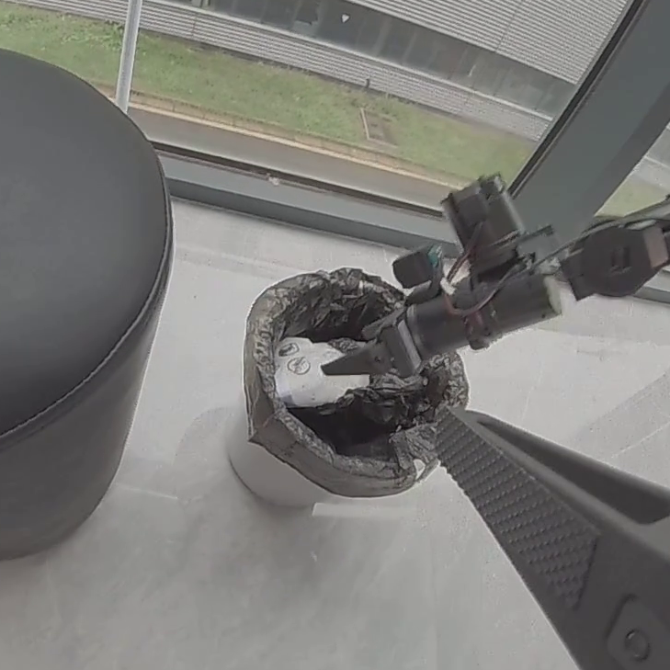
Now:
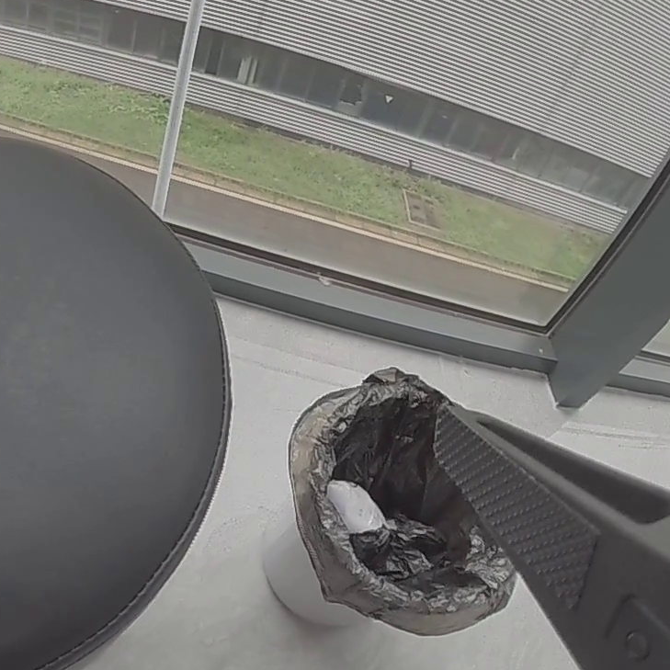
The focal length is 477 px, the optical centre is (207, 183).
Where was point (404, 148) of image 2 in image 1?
[360, 64]
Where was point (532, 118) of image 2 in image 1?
[482, 33]
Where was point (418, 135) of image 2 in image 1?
[373, 51]
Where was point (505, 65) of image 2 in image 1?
out of view
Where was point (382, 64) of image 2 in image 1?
out of view
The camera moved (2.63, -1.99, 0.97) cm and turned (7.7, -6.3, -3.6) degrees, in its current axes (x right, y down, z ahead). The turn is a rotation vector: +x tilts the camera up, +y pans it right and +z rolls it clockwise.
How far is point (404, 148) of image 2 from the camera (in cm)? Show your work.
Match in image 1: (360, 64)
Lens distortion: too large to triangulate
Estimated depth ≈ 73.4 cm
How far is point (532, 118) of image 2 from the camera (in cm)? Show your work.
Match in image 1: (482, 33)
Lens distortion: too large to triangulate
Estimated depth ≈ 66.0 cm
